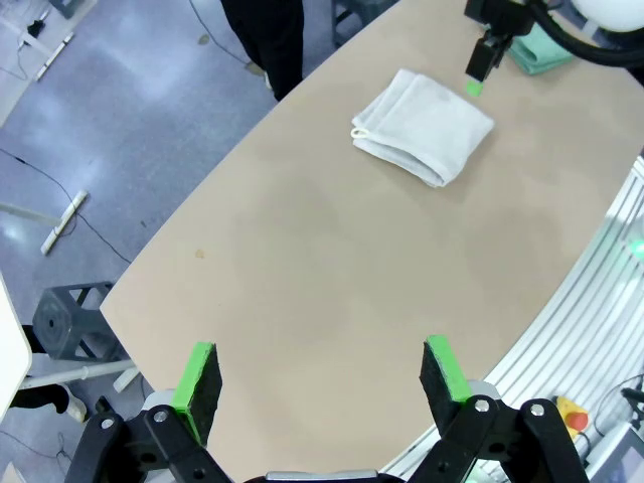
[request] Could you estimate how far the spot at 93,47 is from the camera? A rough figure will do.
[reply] 201 centimeters, roughly.
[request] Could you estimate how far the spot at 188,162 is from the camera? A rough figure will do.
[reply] 170 centimeters, roughly.
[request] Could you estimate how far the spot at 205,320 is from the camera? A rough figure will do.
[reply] 63 centimeters, roughly.
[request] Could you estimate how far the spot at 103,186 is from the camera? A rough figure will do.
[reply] 178 centimeters, roughly.
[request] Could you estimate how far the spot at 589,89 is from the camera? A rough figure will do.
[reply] 56 centimeters, roughly.
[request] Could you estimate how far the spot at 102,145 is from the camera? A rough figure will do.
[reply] 183 centimeters, roughly.
